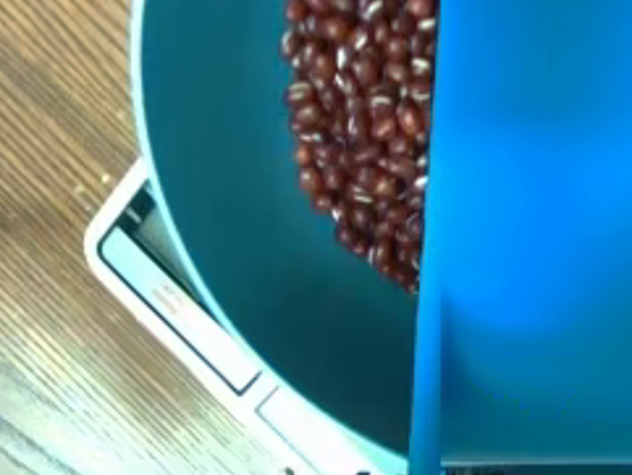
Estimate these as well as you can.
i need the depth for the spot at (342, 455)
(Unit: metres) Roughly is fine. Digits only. 0.27
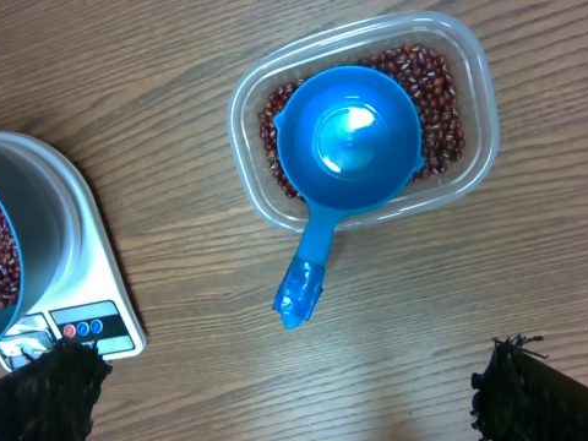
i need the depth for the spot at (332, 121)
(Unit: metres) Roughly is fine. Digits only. 0.26
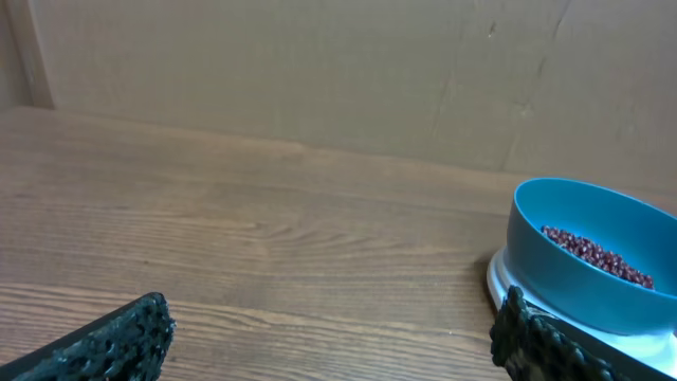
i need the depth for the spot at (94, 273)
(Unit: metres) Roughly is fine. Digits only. 0.30
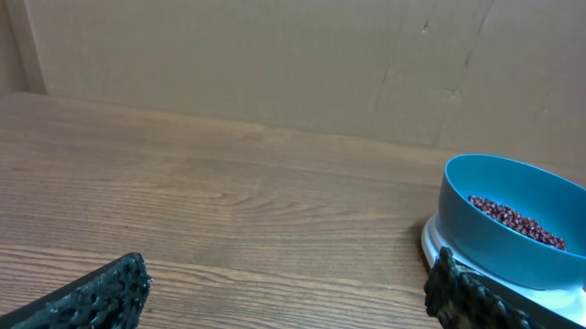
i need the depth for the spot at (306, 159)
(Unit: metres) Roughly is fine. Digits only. 0.51
